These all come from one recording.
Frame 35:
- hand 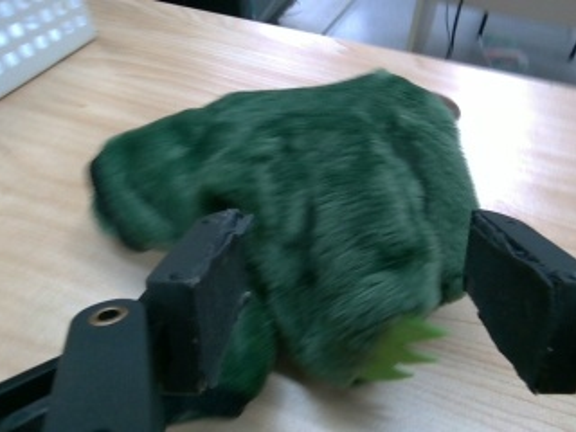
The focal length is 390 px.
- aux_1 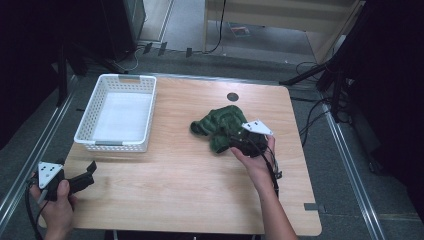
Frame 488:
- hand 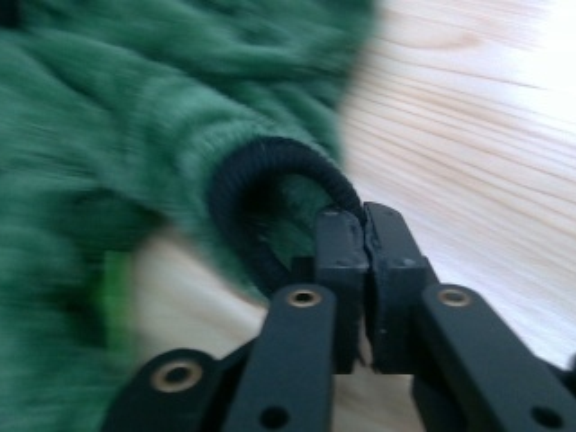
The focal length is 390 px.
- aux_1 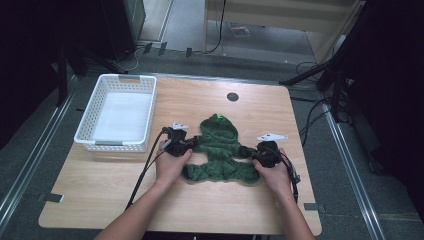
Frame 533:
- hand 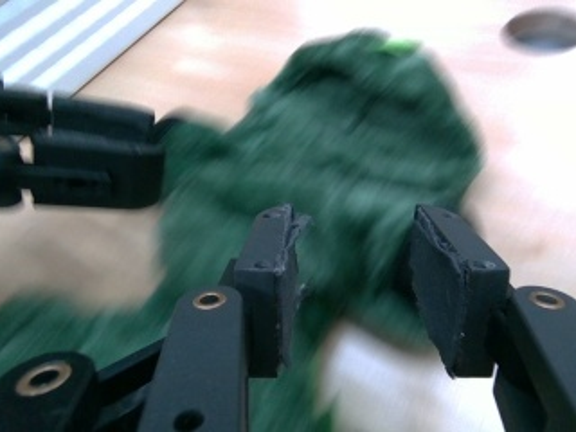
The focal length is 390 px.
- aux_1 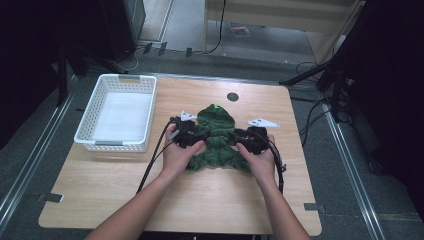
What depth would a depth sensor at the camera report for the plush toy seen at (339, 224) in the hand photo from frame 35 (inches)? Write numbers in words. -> Five inches
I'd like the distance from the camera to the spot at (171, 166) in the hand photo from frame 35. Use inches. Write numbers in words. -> Eight inches
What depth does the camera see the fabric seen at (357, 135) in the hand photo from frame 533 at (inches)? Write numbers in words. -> Eight inches
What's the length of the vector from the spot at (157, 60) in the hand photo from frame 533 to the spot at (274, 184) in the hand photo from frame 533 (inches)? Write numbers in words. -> Eight inches
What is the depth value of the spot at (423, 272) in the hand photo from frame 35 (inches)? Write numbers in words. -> Five inches
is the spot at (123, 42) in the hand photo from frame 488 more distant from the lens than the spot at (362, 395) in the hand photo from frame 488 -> Yes
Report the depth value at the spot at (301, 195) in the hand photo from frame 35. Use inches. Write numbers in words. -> Six inches
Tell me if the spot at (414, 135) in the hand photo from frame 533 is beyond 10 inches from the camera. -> No
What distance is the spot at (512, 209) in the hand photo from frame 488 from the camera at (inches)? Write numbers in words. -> Four inches
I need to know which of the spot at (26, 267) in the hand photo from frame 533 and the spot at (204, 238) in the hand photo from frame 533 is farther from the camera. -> The spot at (26, 267) in the hand photo from frame 533
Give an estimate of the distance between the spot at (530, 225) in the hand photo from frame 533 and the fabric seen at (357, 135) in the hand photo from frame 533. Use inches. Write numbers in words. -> Four inches
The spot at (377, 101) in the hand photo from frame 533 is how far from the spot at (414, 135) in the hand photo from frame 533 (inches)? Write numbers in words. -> One inch
